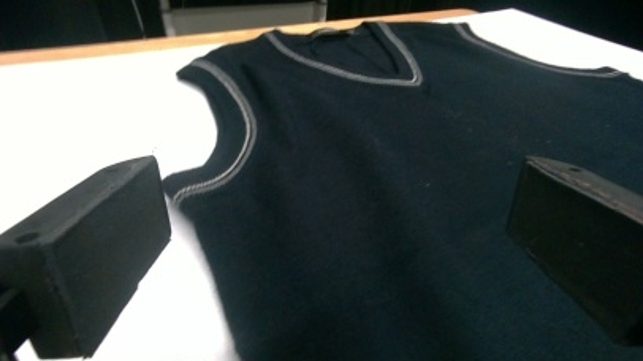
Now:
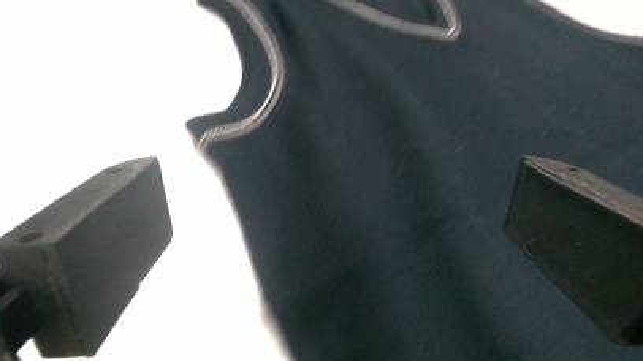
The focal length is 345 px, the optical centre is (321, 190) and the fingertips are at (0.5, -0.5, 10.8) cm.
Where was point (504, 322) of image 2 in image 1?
[481, 352]
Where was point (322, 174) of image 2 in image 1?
[292, 219]
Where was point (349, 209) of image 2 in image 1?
[319, 251]
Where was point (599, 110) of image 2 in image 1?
[562, 136]
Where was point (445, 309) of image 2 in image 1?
[419, 345]
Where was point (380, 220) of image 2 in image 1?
[351, 259]
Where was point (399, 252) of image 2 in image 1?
[371, 289]
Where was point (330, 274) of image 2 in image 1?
[301, 317]
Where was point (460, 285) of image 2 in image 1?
[433, 319]
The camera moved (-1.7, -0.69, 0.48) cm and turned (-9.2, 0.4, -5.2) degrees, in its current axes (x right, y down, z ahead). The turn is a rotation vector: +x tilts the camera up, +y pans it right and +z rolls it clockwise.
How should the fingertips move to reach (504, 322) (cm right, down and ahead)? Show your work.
In image 1: (481, 352)
Lens distortion: small
Corrected for the turn = (481, 352) rotated by (9.2, -0.4, 5.2) degrees = (456, 301)
Shift in x = 456 - 504 = -48 px
Pixels from centre = 456 - 321 = 135 px
Depth = (focal length * move right - pixels from centre * move ahead) / shift = (345 * (-1.7) - 135 * 0.48) / (-48) = (-586.5 - 64.8) / (-48) = -651.3 / (-48) = 13.6 cm
Right of the camera = (x - centre x) * depth / focal length = (504 - 321) * 13.6 / 345 = 7.2 cm
Down from the camera = (y - centre y) * depth / focal length = (322 - 190) * 13.6 / 345 = 5.2 cm
Offset = (right, down, depth) - fingertips = (7.2, 5.2, 13.6) - (0.5, -0.5, 10.8) = (6.7, 5.7, 2.8) cm
Is that point where the fingertips would close? no
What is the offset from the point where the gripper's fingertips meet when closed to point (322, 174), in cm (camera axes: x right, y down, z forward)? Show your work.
In image 1: (292, 219)
Lens distortion: small
Corrected for the turn = (292, 219) rotated by (9.2, -0.4, 5.2) degrees = (290, 161)
Shift in x = 290 - 322 = -32 px
Pixels from centre = 290 - 321 = -31 px
Depth = (focal length * move right - pixels from centre * move ahead) / shift = (345 * (-1.7) - (-31) * 0.48) / (-32) = (-586.5 - (-14.88)) / (-32) = -571.62 / (-32) = 17.9 cm
Right of the camera = (x - centre x) * depth / focal length = (322 - 321) * 17.9 / 345 = 0.1 cm
Down from the camera = (y - centre y) * depth / focal length = (174 - 190) * 17.9 / 345 = -0.8 cm
Offset = (right, down, depth) - fingertips = (0.1, -0.8, 17.9) - (0.5, -0.5, 10.8) = (-0.4, -0.3, 7.1) cm
Is that point where the fingertips would close? no
